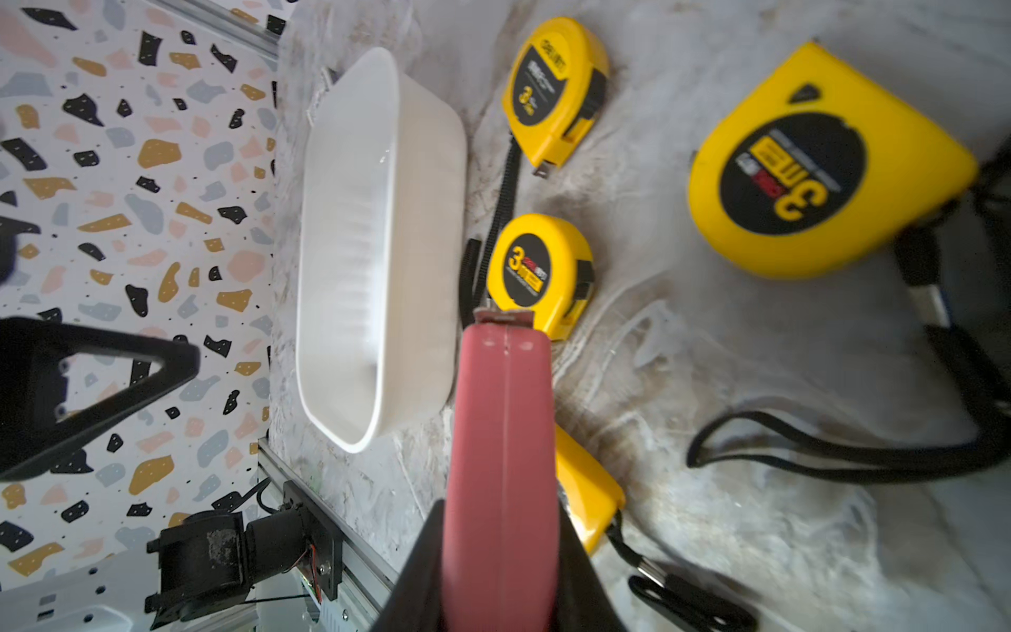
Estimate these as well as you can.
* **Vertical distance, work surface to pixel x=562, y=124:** 0.9 inches
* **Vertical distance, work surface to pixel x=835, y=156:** 1.0 inches
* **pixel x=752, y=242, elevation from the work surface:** 1.1 inches
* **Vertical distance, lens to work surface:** 6.4 inches
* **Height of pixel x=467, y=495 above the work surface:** 4.8 inches
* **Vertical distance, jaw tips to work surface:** 3.7 inches
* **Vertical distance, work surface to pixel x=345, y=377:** 1.2 inches
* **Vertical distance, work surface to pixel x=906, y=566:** 0.0 inches
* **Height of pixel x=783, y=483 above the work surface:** 0.0 inches
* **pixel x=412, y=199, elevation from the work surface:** 2.1 inches
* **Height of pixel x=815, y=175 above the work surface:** 1.0 inches
